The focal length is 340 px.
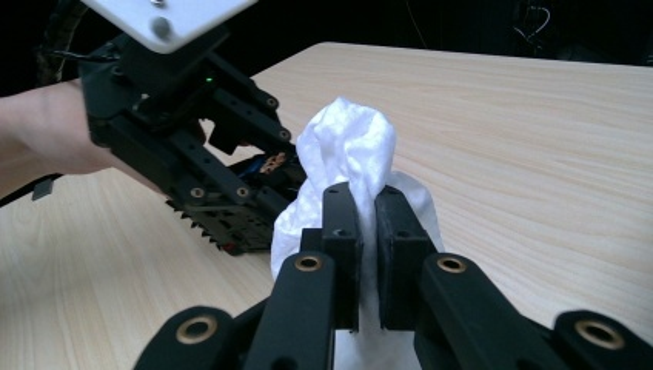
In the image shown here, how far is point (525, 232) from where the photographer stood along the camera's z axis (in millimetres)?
213

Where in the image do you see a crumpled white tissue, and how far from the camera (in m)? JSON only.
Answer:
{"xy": [347, 147], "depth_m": 0.110}

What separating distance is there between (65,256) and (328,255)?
346 millimetres

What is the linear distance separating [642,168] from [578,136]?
0.169 feet

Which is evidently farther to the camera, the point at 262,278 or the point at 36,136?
the point at 262,278

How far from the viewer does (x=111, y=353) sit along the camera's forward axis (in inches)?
8.56

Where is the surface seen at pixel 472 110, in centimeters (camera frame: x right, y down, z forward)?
(14.8, -7.5, 33.8)

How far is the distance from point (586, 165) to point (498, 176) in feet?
0.197

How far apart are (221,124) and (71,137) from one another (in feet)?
0.255

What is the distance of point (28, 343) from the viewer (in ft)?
0.792

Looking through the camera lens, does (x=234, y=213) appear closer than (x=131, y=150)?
No

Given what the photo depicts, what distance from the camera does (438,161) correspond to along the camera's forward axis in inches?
11.40

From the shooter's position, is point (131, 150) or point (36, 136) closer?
point (131, 150)

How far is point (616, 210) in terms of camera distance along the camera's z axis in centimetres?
20.9

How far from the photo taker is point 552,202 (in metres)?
0.226

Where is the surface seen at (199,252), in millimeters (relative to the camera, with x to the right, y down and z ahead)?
(-104, 55, 273)

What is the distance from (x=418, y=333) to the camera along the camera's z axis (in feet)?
0.243

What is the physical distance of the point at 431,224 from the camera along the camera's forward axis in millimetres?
110
